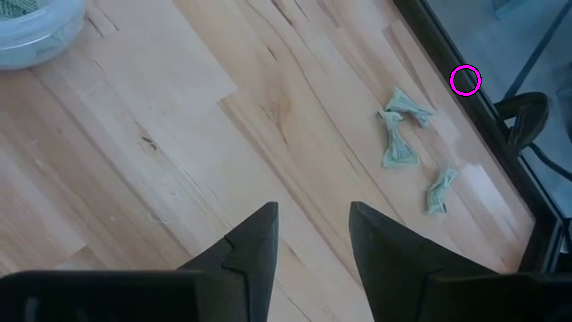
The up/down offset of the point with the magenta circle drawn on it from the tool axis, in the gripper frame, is 2.8 centimetres up.
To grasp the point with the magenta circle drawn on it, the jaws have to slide right.
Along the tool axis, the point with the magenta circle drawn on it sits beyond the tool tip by 24.0 centimetres.
